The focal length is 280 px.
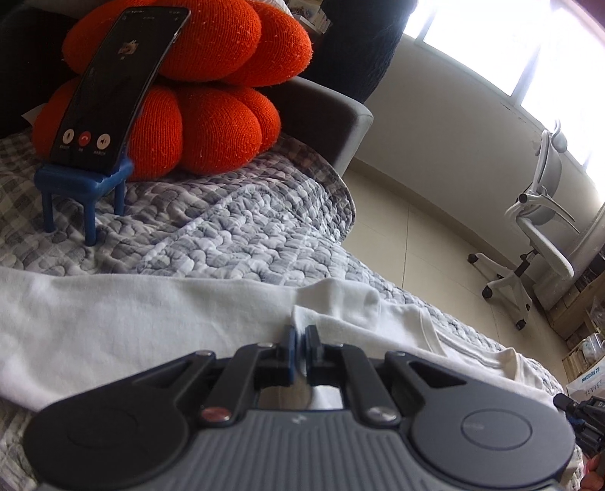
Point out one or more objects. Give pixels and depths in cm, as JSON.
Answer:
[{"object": "small blue stand", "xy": [83, 181], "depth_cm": 15.2}, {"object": "orange knotted cushion", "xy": [212, 113], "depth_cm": 26.2}, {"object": "phone", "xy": [117, 87], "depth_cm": 15.3}, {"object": "grey quilted cover", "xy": [235, 234], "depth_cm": 24.7}, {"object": "white garment", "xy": [151, 310], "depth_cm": 15.3}]

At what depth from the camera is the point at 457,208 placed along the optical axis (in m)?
1.737

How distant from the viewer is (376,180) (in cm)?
184.7

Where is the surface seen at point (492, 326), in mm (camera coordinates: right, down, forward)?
(918, 288, 1085)

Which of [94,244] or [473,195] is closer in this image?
[94,244]

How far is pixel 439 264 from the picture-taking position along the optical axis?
131.9cm

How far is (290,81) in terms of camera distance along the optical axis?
0.408 m

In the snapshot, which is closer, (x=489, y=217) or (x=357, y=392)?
(x=357, y=392)

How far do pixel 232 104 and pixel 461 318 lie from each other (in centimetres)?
114.8

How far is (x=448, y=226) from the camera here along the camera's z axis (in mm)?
1806

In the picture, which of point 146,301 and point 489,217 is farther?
point 489,217

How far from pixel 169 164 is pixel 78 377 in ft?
0.706

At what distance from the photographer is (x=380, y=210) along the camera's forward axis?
1526mm

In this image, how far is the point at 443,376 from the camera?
2.94 inches

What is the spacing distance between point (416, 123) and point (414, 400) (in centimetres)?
193.7

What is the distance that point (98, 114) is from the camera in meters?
0.153

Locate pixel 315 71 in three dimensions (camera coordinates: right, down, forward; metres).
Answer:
(0.069, -0.772, 0.931)

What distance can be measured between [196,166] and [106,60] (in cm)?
15.4
